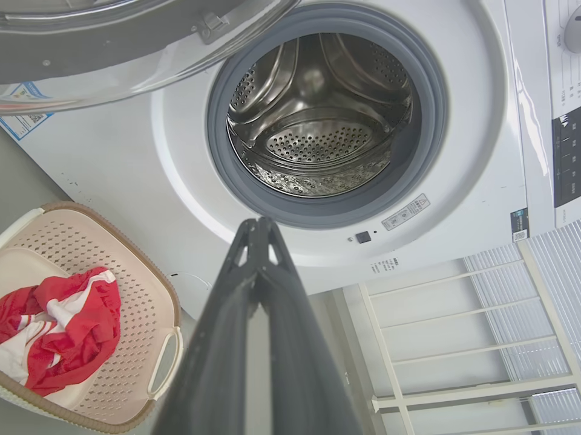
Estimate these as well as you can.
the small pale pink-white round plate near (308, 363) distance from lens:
not in this picture
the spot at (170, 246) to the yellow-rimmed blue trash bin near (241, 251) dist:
not in the image
